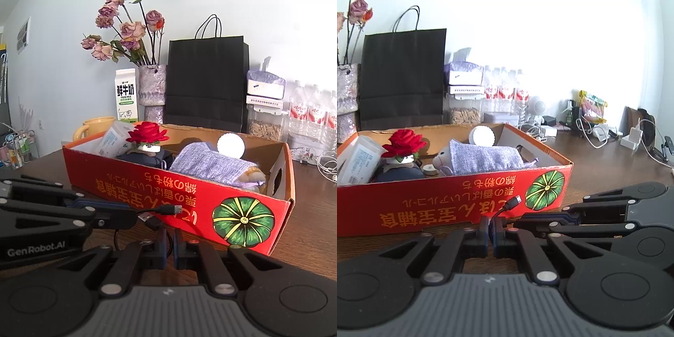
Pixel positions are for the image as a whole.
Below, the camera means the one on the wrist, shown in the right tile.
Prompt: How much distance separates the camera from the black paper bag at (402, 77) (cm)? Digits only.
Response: 44.3

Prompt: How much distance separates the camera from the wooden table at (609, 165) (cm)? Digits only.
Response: 47.5

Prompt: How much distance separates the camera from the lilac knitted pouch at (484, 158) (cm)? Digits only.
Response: 24.7

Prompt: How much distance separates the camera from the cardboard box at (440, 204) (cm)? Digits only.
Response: 18.9

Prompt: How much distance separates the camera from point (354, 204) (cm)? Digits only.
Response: 14.8

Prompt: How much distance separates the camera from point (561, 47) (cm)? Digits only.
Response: 69.9

